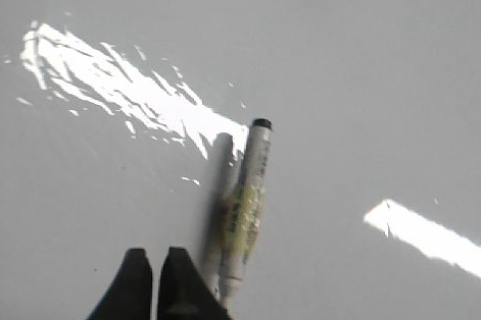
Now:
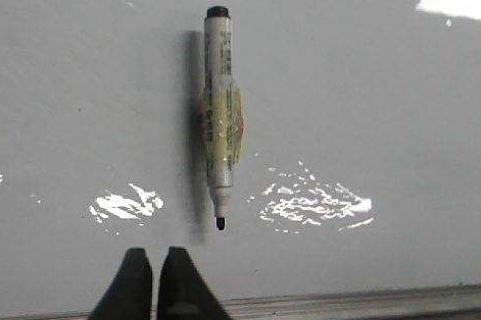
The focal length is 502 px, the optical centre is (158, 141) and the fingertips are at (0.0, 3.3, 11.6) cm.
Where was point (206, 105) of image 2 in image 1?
[235, 198]
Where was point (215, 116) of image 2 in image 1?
[243, 209]
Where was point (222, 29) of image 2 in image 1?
[264, 137]
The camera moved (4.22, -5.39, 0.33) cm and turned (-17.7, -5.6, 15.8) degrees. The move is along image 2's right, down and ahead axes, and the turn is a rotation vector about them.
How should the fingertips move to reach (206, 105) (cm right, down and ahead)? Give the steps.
In image 1: (235, 198)
Lens distortion: small
Without the rotation = (235, 198) rotated by (17.7, 5.6, -15.8) degrees = (279, 11)
Disparity in y = 11 - 105 = -94 px
Pixels from centre = 11 - 141 = -130 px
Depth = (focal length * move down - pixels from centre * move ahead) / disparity = (502 * (-5.39) - (-130) * 0.33) / (-94) = (-2705.78 - (-42.9)) / (-94) = -2662.88 / (-94) = 28.3 cm
Right of the camera = (x - centre x) * depth / focal length = (206 - 158) * 28.3 / 502 = 2.7 cm
Down from the camera = (y - centre y) * depth / focal length = (105 - 141) * 28.3 / 502 = -2.0 cm
From the fingertips = (right, down, depth) - fingertips = (2.7, -2.0, 28.3) - (0.0, 3.3, 11.6) = (2.7, -5.3, 16.7) cm
Between the fingers? no
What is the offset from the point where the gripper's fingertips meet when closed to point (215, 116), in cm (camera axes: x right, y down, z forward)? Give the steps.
In image 1: (243, 209)
Lens distortion: small
Without the rotation = (243, 209) rotated by (17.7, 5.6, -15.8) degrees = (290, 20)
Disparity in y = 20 - 116 = -96 px
Pixels from centre = 20 - 141 = -121 px
Depth = (focal length * move down - pixels from centre * move ahead) / disparity = (502 * (-5.39) - (-121) * 0.33) / (-96) = (-2705.78 - (-39.93)) / (-96) = -2665.85 / (-96) = 27.8 cm
Right of the camera = (x - centre x) * depth / focal length = (215 - 158) * 27.8 / 502 = 3.2 cm
Down from the camera = (y - centre y) * depth / focal length = (116 - 141) * 27.8 / 502 = -1.4 cm
From the fingertips = (right, down, depth) - fingertips = (3.2, -1.4, 27.8) - (0.0, 3.3, 11.6) = (3.2, -4.7, 16.2) cm
Between the fingers? no
